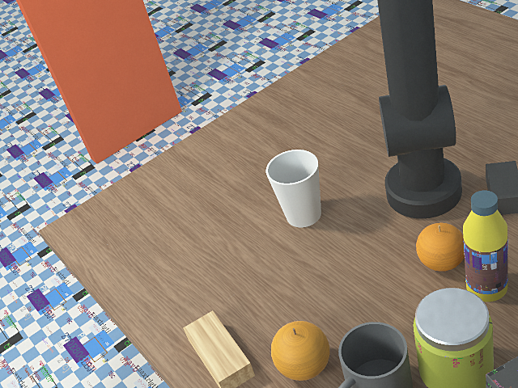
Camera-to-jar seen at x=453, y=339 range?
82.2 centimeters
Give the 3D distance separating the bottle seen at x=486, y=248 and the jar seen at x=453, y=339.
14.3 centimeters
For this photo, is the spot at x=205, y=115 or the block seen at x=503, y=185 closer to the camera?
The block seen at x=503, y=185
